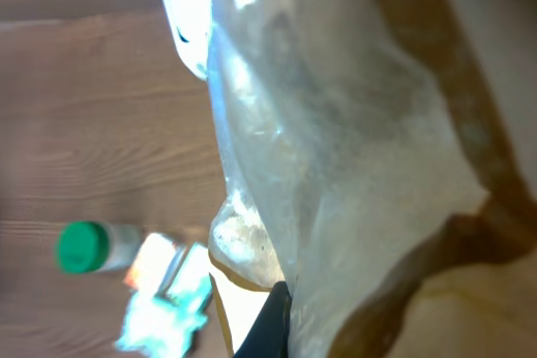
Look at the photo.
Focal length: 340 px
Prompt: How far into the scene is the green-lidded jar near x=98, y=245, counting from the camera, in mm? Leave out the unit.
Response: 418

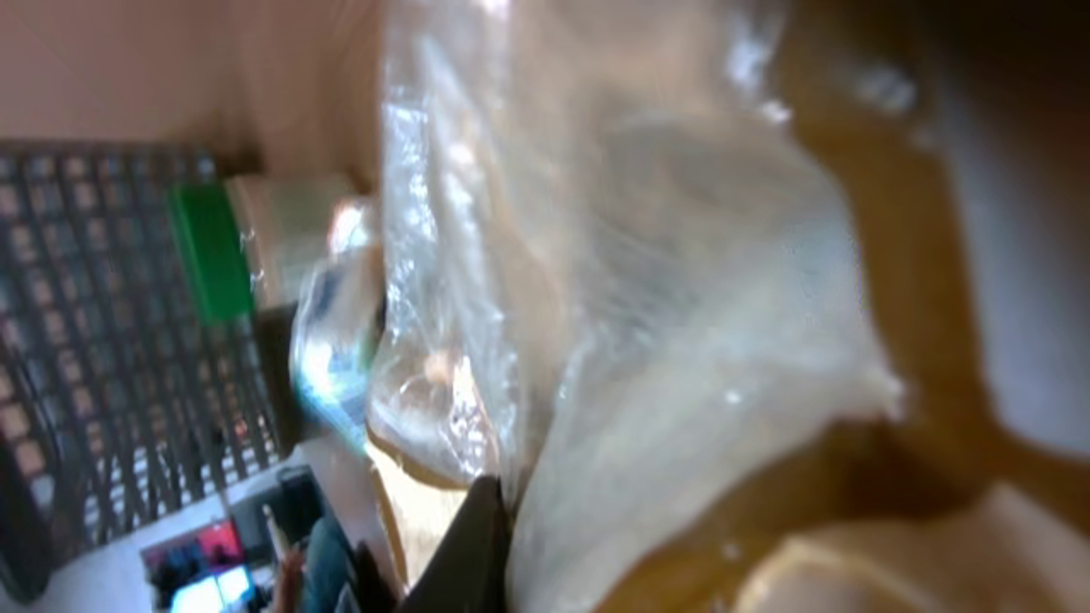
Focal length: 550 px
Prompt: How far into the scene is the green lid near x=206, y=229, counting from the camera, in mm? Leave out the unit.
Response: 242

